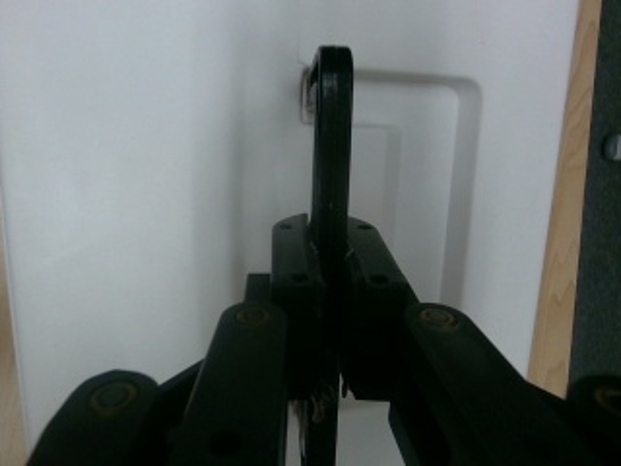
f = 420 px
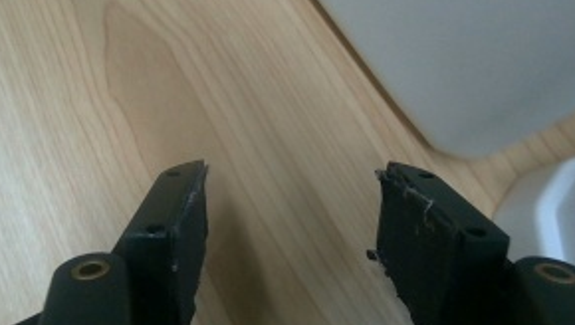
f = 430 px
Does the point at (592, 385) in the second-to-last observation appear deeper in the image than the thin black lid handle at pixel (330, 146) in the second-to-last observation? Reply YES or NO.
NO.
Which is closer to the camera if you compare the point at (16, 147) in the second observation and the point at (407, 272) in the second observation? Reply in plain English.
The nearer to the camera, of the point at (16, 147) in the second observation and the point at (407, 272) in the second observation, is the point at (407, 272) in the second observation.
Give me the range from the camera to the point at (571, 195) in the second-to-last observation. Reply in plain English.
Measured from the camera, the point at (571, 195) in the second-to-last observation is 0.404 m away.
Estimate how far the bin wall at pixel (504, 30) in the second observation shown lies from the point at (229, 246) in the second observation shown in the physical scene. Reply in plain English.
Measured point to point, the point at (229, 246) in the second observation shown and the bin wall at pixel (504, 30) in the second observation shown are 0.081 m apart.
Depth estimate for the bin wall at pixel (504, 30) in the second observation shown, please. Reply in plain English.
The bin wall at pixel (504, 30) in the second observation shown has a depth from the camera of 0.094 m.
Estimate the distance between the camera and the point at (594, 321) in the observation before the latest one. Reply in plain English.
The point at (594, 321) in the observation before the latest one sits 1.300 m from the camera.
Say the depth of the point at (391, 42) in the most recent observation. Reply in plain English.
In camera coordinates, the point at (391, 42) in the most recent observation has a depth of 0.124 m.
